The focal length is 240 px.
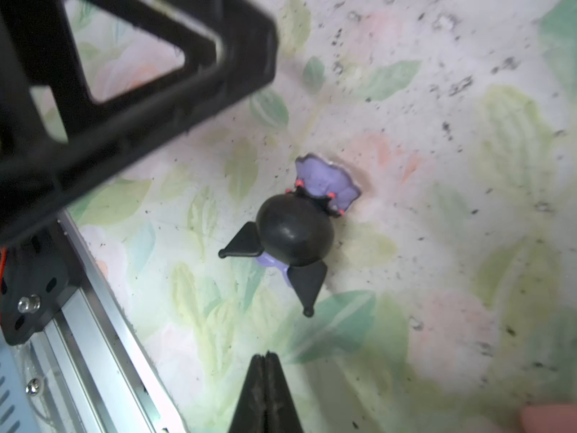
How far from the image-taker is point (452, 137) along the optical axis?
129 mm

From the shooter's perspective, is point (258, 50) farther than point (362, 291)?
No

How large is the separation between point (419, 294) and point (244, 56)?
114 millimetres

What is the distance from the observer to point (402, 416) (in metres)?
0.107

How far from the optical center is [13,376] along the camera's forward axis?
0.149 m

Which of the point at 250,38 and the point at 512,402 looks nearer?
the point at 250,38

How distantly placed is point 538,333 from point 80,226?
26.4 cm

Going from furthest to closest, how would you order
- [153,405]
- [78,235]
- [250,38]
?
[78,235]
[153,405]
[250,38]

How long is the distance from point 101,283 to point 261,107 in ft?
0.502

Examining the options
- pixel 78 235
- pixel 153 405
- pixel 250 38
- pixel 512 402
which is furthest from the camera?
pixel 78 235

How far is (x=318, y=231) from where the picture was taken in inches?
4.04

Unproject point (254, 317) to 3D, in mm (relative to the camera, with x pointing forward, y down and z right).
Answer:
(127, 51, -19)

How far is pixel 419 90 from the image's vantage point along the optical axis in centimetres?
13.7

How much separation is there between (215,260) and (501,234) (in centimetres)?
13.9

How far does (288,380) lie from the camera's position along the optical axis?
0.118m

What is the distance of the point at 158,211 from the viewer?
0.154 m

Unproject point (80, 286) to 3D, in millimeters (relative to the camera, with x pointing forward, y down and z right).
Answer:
(154, 46, -146)

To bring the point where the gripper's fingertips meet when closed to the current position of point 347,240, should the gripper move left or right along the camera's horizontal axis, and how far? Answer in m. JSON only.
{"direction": "right", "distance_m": 0.040}

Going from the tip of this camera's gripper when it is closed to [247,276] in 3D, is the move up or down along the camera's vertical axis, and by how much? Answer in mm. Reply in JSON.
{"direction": "up", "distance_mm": 23}

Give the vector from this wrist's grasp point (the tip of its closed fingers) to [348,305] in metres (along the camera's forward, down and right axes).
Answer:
(0.029, -0.014, 0.039)

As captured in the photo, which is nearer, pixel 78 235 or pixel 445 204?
pixel 445 204

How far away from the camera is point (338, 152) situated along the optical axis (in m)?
0.138

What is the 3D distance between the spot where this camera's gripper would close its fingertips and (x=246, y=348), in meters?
0.037

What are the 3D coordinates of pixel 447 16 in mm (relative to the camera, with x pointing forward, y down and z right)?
(143, -99, 83)

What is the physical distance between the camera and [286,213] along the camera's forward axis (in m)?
0.103

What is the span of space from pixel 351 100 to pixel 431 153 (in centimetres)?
5.0

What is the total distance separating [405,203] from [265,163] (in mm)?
77
